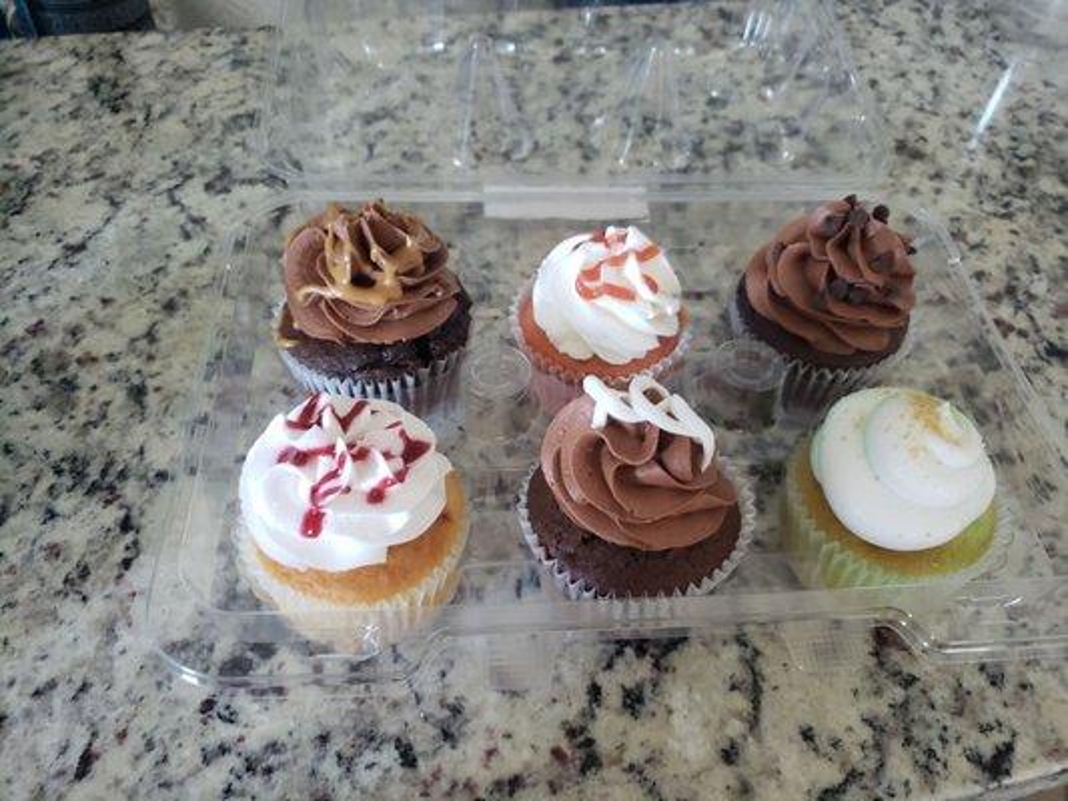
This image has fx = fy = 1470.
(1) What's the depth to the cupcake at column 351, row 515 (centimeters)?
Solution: 43.8
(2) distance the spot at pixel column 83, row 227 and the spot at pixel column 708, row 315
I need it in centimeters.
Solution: 24.8
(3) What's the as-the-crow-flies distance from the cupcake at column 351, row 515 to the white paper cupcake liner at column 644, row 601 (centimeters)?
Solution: 9.2
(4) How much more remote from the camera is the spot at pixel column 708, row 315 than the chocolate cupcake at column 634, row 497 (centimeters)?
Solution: 11.9
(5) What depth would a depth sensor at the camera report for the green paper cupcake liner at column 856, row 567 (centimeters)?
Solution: 47.5
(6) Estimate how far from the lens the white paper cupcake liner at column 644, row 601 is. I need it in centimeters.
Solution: 44.7
